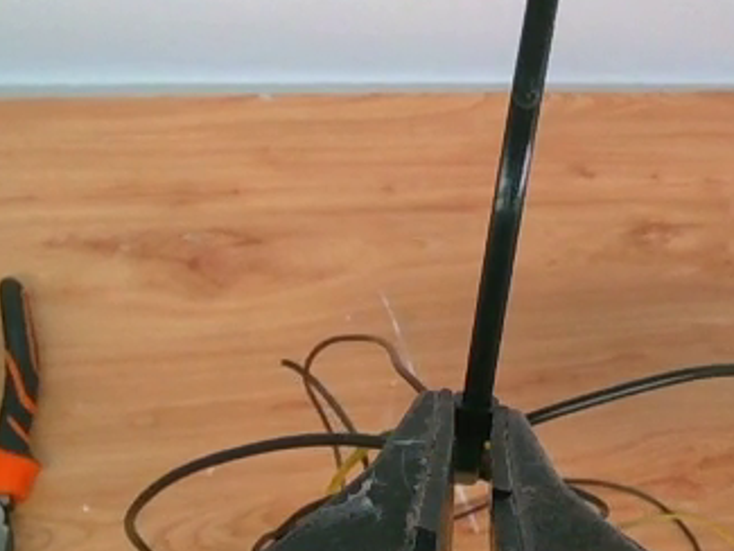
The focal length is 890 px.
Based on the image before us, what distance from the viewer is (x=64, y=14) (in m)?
0.629

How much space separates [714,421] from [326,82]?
38.2 centimetres

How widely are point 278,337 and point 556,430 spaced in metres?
0.175

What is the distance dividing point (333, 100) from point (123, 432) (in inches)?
11.73

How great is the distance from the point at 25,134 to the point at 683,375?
18.09 inches

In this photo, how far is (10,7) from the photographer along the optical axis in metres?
0.621

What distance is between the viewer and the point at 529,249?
0.599 m

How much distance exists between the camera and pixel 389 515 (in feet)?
0.306

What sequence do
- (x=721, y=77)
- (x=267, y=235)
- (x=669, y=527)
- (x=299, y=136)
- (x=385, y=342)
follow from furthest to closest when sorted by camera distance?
(x=721, y=77)
(x=299, y=136)
(x=267, y=235)
(x=385, y=342)
(x=669, y=527)

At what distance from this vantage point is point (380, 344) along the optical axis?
542 millimetres

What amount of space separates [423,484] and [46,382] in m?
0.444

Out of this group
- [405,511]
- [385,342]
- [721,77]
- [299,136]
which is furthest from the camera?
[721,77]

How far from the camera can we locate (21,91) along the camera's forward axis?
2.128ft

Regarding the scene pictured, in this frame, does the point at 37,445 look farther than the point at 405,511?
Yes

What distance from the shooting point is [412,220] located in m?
0.605

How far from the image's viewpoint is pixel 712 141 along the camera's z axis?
688mm

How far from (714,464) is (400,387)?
196 millimetres

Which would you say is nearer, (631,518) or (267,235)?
(631,518)

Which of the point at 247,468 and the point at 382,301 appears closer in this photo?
the point at 247,468

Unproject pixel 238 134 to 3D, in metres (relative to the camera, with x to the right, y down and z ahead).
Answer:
(-0.088, -0.098, 0.638)

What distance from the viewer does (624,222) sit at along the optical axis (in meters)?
0.623

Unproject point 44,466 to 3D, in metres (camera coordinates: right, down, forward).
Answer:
(-0.167, 0.100, 0.477)

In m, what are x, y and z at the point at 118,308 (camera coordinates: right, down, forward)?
(-0.145, 0.020, 0.541)
